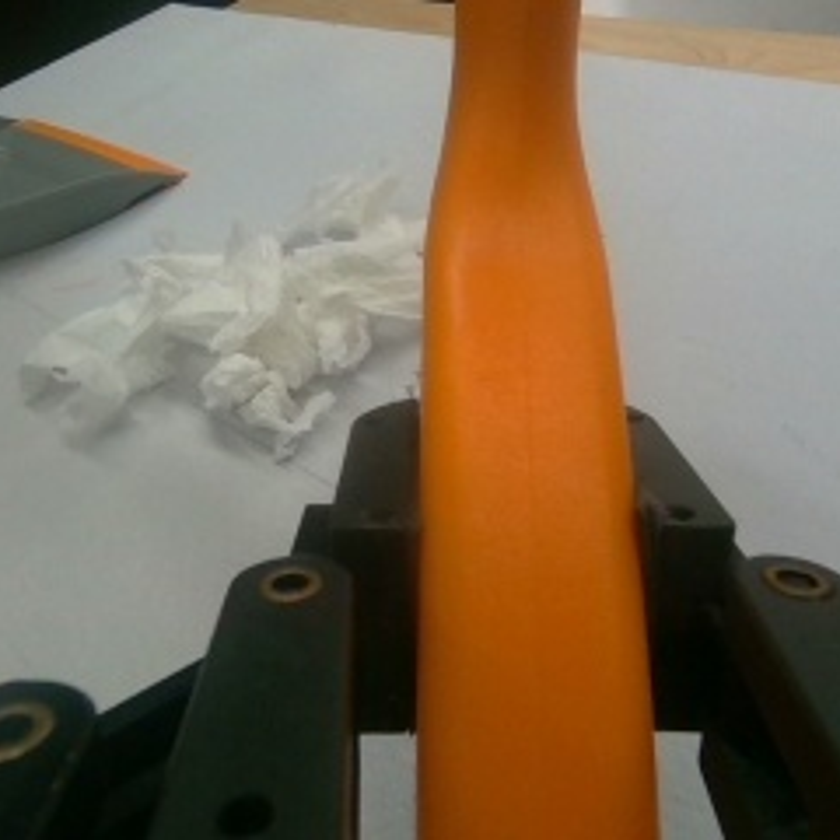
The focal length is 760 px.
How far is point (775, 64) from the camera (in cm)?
41.0
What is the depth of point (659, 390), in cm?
23.7
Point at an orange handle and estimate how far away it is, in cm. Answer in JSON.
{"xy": [537, 694], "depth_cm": 6.9}
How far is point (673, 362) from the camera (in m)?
0.245
